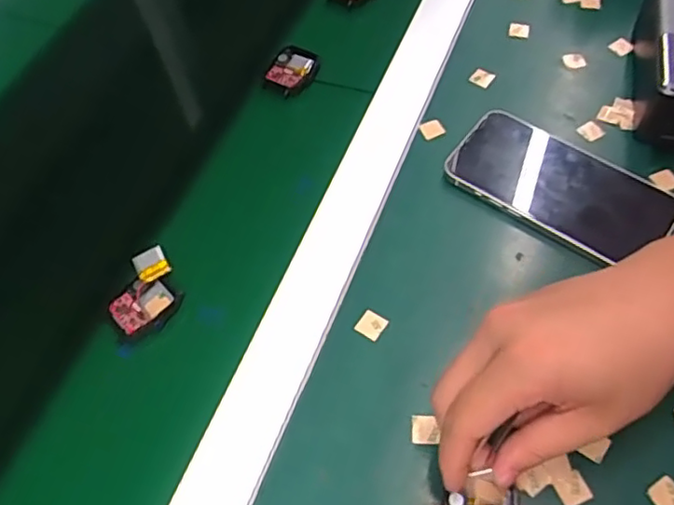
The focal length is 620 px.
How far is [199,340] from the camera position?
0.554m

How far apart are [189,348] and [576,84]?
0.392m

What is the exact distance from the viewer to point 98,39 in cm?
70.1

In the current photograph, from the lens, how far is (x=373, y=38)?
51.7 cm

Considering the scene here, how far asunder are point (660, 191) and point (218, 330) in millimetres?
370

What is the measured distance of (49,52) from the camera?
598mm

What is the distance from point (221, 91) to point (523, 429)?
0.775 meters

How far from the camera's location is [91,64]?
0.688 metres

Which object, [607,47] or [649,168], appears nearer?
[649,168]

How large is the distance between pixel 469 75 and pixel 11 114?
0.428 metres

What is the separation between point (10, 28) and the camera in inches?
22.44

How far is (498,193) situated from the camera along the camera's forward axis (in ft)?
1.352

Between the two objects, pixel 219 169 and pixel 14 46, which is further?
pixel 14 46

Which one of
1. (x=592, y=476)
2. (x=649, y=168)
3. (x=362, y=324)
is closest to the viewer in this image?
(x=592, y=476)

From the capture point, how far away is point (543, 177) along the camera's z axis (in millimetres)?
414

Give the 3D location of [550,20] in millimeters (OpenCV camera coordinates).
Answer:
(177, -193, 509)

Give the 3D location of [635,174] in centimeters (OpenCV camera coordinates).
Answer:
(20.1, -5.2, 41.2)

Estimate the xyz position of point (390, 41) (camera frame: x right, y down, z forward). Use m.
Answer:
(0.044, -0.177, 0.513)

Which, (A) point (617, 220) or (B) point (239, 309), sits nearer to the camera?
(A) point (617, 220)

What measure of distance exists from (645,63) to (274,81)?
0.961ft

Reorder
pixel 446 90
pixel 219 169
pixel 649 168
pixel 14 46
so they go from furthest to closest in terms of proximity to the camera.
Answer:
pixel 14 46, pixel 219 169, pixel 446 90, pixel 649 168

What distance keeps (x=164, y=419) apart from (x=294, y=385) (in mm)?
180

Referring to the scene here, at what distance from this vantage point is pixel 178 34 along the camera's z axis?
87.6cm
